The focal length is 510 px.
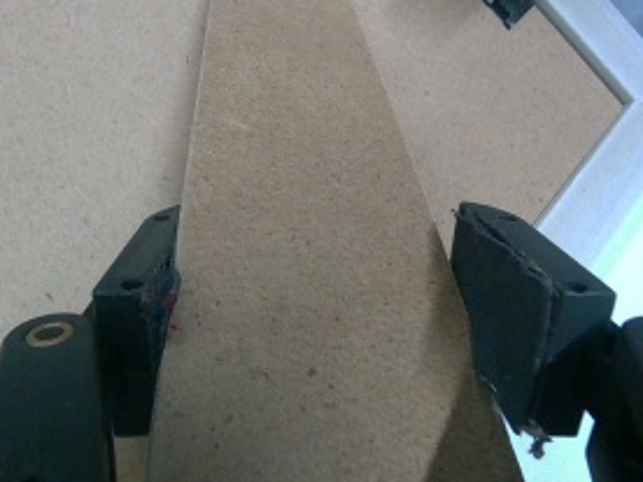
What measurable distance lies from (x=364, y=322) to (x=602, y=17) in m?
0.223

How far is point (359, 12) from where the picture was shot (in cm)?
20.8

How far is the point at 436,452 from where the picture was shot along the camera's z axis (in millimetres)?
74

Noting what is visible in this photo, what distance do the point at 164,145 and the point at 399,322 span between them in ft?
0.365

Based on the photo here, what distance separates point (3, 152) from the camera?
150 millimetres

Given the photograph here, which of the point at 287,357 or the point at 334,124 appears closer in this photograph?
the point at 287,357

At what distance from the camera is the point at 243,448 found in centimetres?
6.7

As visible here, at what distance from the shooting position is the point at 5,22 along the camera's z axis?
16.2 cm

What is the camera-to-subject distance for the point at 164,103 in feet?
0.556

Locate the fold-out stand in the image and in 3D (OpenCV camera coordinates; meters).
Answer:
(313, 236), at (-0.002, -0.001, 0.095)

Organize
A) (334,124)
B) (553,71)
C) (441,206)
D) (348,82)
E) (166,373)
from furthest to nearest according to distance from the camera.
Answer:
(553,71) > (441,206) > (348,82) > (334,124) > (166,373)

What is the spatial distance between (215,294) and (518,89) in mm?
180

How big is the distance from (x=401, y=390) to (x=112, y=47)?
0.155 meters

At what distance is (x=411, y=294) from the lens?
0.093 meters

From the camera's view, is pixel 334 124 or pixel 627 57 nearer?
pixel 334 124

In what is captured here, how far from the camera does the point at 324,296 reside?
0.087 meters

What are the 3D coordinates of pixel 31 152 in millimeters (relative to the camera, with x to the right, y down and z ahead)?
(-93, -28, 152)

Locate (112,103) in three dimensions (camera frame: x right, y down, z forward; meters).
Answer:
(-0.071, -0.047, 0.164)
